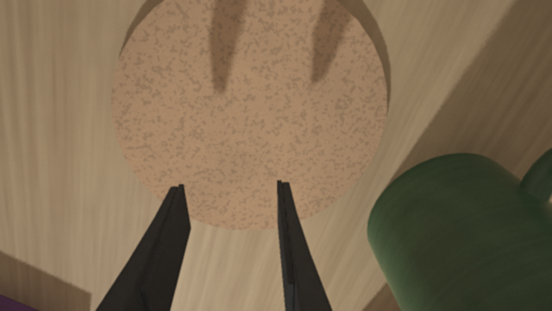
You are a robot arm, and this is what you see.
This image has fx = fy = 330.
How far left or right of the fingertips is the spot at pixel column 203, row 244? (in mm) 18 left
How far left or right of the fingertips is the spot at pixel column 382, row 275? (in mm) 73 right
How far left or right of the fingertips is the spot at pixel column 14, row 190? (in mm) 88 left
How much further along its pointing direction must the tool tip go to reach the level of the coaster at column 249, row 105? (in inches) 1.1
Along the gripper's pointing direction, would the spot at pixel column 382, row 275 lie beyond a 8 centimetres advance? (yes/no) No
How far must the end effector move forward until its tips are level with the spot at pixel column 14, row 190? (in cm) 2.7
